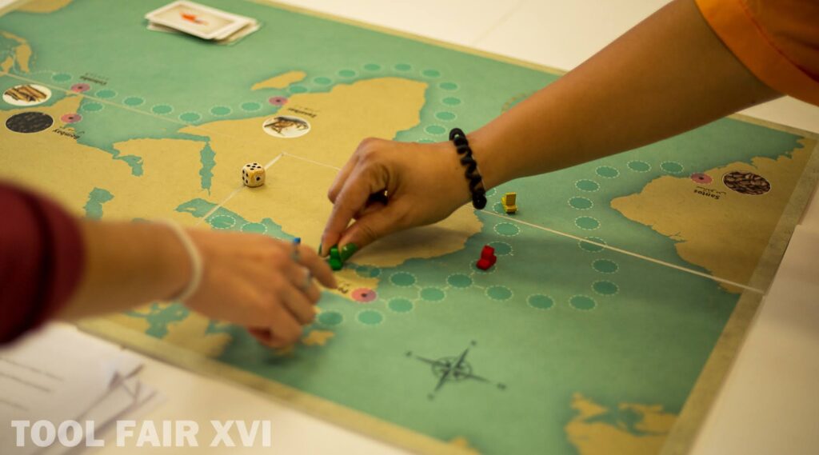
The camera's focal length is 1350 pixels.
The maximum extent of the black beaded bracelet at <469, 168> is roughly 70 mm.
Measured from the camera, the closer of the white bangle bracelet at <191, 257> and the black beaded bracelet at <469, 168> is the white bangle bracelet.
